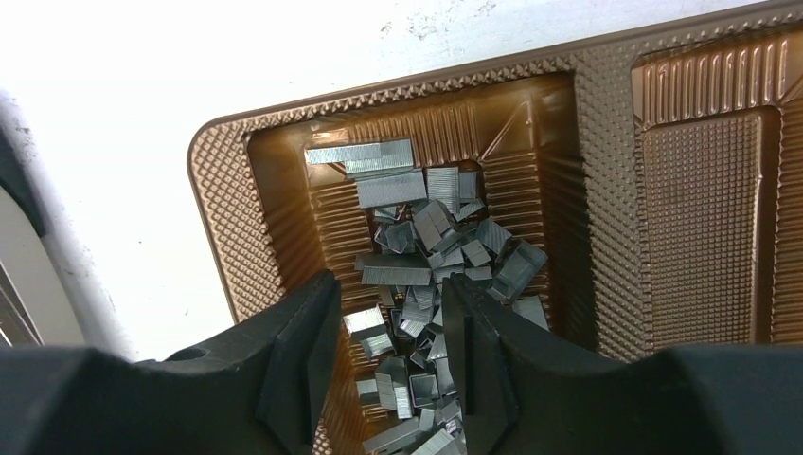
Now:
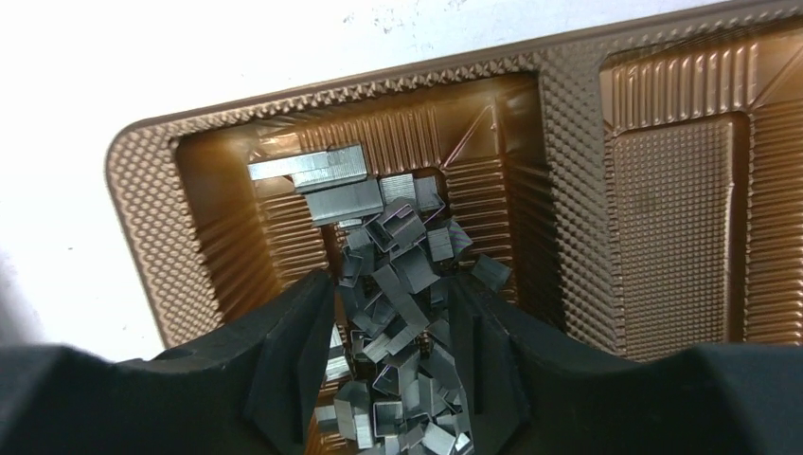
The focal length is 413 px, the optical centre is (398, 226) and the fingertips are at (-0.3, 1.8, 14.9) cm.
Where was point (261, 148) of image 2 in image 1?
[315, 140]
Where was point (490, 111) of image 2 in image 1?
[526, 107]
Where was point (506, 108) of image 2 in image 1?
[541, 105]
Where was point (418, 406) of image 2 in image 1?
[452, 383]
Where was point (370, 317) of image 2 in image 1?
[412, 296]
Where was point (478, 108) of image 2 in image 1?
[515, 104]
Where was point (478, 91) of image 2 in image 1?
[516, 89]
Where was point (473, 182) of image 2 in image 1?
[509, 173]
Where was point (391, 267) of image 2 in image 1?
[427, 256]
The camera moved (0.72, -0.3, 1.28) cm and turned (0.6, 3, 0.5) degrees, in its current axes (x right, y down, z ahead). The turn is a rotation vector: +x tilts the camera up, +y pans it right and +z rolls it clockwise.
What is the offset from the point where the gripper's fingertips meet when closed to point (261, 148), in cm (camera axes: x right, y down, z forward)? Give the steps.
Same point in image 1: (315, 140)
Lens distortion: small
With the camera's turn undone = (315, 140) rotated by (-0.6, -3, -0.5) degrees = (292, 144)
Shift in x = 292 - 261 = 31 px
Pixels from centre = 292 - 398 = -106 px
Depth = (focal length · move right - pixels from centre · move ahead) / shift = (413 · 0.72 - (-106) · 1.28) / 31 = (297.36 - (-135.68)) / 31 = 433.04 / 31 = 14.0 cm
Right of the camera = (x - centre x) · depth / focal length = (261 - 398) · 14.0 / 413 = -4.6 cm
Down from the camera = (y - centre y) · depth / focal length = (148 - 226) · 14.0 / 413 = -2.6 cm
From the fingertips = (right, down, depth) - fingertips = (-4.6, -2.6, 14.0) - (-0.3, 1.8, 14.9) = (-4.3, -4.4, -0.9) cm
Between the fingers? no
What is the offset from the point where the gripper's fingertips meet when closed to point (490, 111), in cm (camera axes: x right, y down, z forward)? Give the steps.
Same point in image 1: (526, 107)
Lens distortion: small
With the camera's turn undone = (526, 107) rotated by (-0.6, -3, -0.5) degrees = (501, 112)
Shift in x = 501 - 490 = 11 px
Pixels from centre = 501 - 398 = 103 px
Depth = (focal length · move right - pixels from centre · move ahead) / shift = (413 · 0.72 - 103 · 1.28) / 11 = (297.36 - 131.84) / 11 = 165.52 / 11 = 15.0 cm
Right of the camera = (x - centre x) · depth / focal length = (490 - 398) · 15.0 / 413 = 3.3 cm
Down from the camera = (y - centre y) · depth / focal length = (111 - 226) · 15.0 / 413 = -4.2 cm
From the fingertips = (right, down, depth) - fingertips = (3.3, -4.2, 15.0) - (-0.3, 1.8, 14.9) = (3.6, -6.0, 0.1) cm
Between the fingers? no
